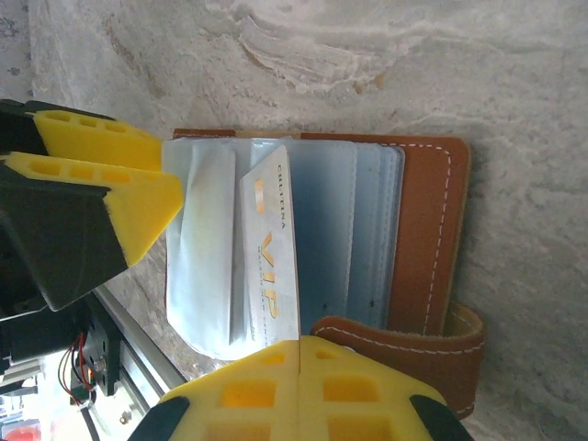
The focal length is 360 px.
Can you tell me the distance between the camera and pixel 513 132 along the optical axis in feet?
0.270

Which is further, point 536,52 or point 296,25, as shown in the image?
point 296,25

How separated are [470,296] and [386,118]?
55mm

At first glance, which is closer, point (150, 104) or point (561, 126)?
point (561, 126)

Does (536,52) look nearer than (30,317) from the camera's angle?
Yes

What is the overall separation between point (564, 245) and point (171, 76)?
19.8cm

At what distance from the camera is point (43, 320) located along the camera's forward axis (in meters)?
0.332

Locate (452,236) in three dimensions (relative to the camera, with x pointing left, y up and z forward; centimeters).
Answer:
(-3.9, -0.4, 9.0)

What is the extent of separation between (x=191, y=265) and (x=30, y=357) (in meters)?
0.292

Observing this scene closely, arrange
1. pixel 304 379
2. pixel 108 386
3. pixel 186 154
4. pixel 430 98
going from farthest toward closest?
pixel 108 386 → pixel 186 154 → pixel 430 98 → pixel 304 379

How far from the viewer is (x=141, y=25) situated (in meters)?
0.224

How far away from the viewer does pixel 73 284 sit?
0.458 ft

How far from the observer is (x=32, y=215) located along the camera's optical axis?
12.0 cm

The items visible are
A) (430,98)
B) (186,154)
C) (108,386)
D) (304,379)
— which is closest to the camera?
(304,379)

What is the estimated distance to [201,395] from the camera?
65 millimetres

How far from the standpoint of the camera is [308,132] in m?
0.128

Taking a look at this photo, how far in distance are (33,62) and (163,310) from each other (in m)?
0.453

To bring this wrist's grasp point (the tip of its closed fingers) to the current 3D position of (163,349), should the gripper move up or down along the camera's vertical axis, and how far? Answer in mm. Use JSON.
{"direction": "down", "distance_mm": 51}

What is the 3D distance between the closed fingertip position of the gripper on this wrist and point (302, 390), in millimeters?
28

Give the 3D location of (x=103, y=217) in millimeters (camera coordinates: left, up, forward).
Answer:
(71, 1, 132)

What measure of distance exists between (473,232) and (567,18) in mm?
49

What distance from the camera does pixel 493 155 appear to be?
0.086m

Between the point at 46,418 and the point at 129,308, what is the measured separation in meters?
0.511

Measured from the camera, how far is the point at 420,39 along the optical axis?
96 millimetres

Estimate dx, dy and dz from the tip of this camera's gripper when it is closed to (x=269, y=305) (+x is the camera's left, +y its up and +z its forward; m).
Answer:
(0.009, 0.009, 0.020)

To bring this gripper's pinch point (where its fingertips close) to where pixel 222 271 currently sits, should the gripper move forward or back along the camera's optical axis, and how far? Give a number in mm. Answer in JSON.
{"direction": "forward", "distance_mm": 49}

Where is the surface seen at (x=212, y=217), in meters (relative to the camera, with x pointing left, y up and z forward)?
(0.034, 0.001, 0.147)
